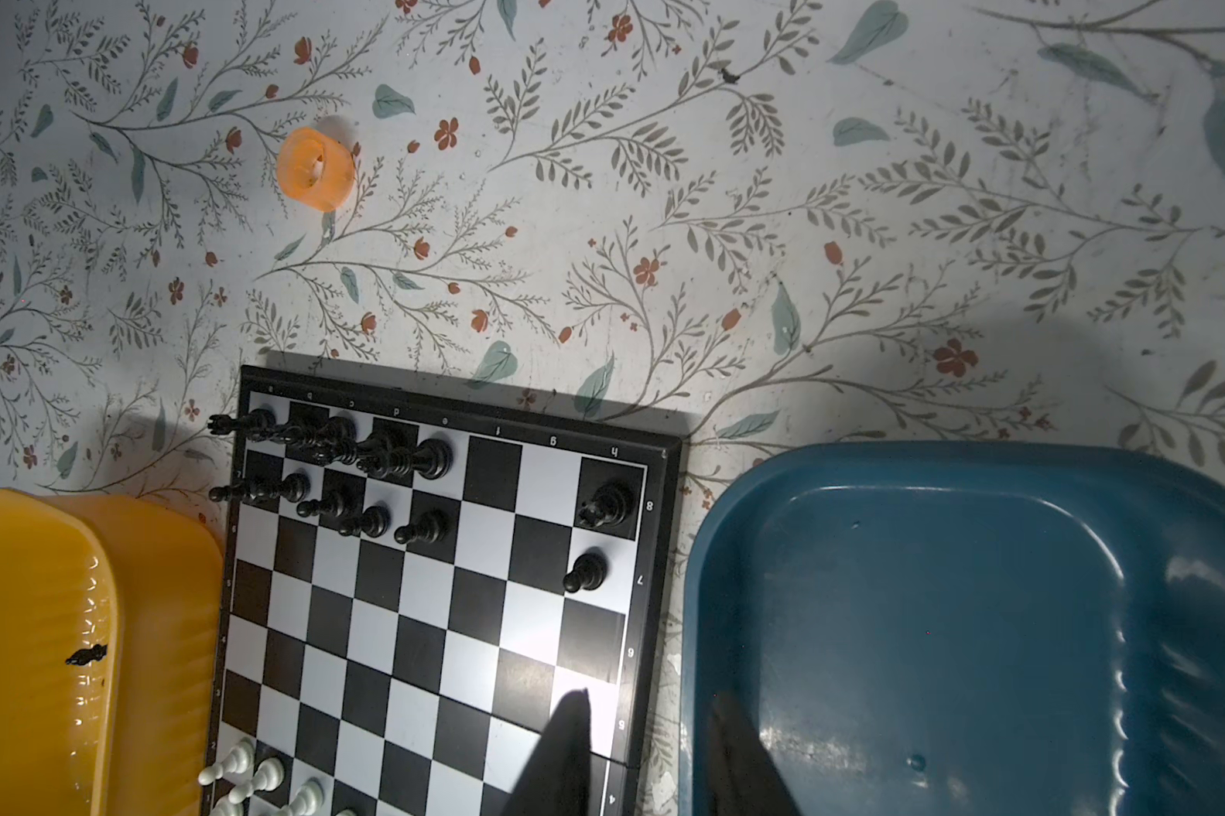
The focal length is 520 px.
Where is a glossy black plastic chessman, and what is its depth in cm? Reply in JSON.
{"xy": [251, 489], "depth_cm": 30.5}
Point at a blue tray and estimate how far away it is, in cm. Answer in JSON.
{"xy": [1014, 640], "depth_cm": 19.9}
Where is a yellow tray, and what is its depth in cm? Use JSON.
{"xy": [70, 750], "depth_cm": 38.2}
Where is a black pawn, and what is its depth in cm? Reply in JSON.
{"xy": [586, 576], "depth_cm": 22.8}
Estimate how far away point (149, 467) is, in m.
0.37
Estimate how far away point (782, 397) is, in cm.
23.0
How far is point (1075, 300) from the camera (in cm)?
19.6
